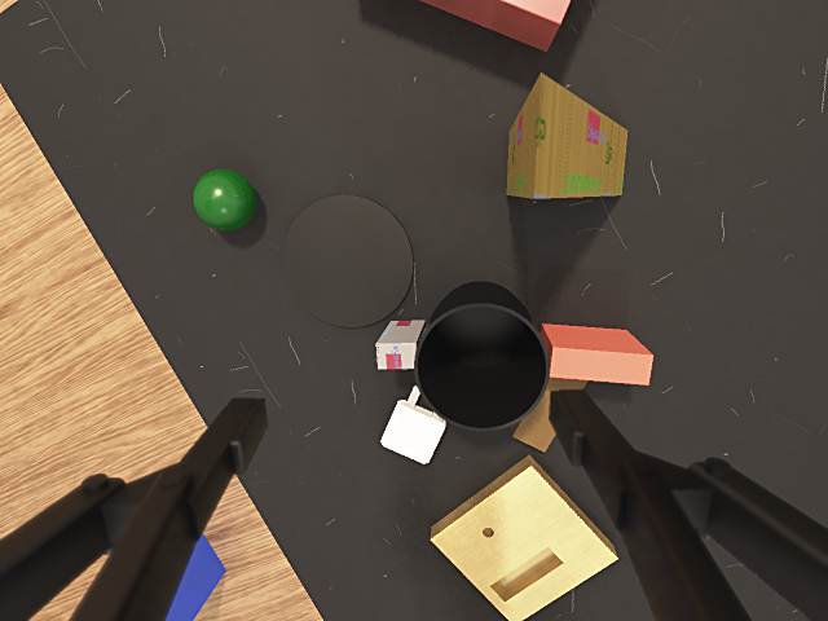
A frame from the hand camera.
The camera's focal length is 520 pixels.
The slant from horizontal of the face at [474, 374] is 85°.
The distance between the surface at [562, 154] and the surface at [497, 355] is 20.4 centimeters.
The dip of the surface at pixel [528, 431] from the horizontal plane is 0°.
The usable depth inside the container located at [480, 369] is 9.7 centimeters.
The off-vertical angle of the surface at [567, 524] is 90°.
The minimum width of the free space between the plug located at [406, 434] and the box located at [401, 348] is 3.2 centimeters.
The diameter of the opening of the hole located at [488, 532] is 0.9 centimeters.
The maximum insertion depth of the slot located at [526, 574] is 1.1 centimeters.
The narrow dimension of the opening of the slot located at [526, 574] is 1.9 centimeters.
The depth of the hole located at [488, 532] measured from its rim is 0.6 centimeters.
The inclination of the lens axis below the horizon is 75°.
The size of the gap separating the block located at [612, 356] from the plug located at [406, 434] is 7.9 centimeters.
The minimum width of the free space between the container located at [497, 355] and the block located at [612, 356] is 0.7 centimeters.
